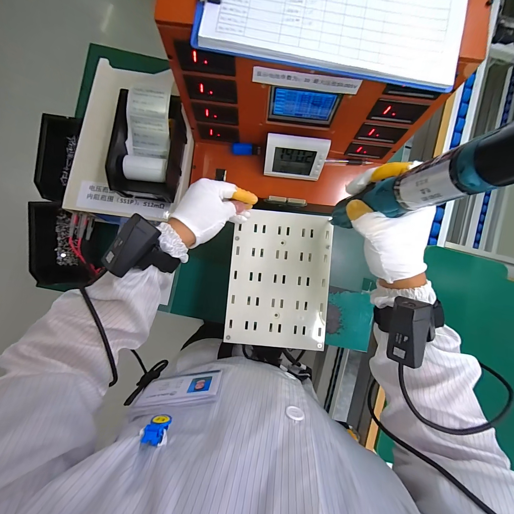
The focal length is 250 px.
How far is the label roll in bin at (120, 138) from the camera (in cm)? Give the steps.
Endpoints: (170, 94), (152, 199)
Real size ≈ 19.2 cm
Apparent size = sqrt((170 - 152)^2 + (199 - 94)^2) = 107 px
Depth = focal length * real size / apparent size = 250 * 19.2 / 107 = 44.9 cm
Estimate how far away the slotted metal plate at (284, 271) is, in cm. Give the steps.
Endpoints: (288, 212), (275, 347)
Real size ≈ 23.8 cm
Apparent size = sqrt((288 - 275)^2 + (347 - 212)^2) = 136 px
Depth = focal length * real size / apparent size = 250 * 23.8 / 136 = 43.8 cm
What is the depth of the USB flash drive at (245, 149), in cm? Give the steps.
Endpoints: (230, 149), (260, 149)
Real size ≈ 6.0 cm
Apparent size = 260 - 230 = 30 px
Depth = focal length * real size / apparent size = 250 * 6.0 / 30 = 50.0 cm
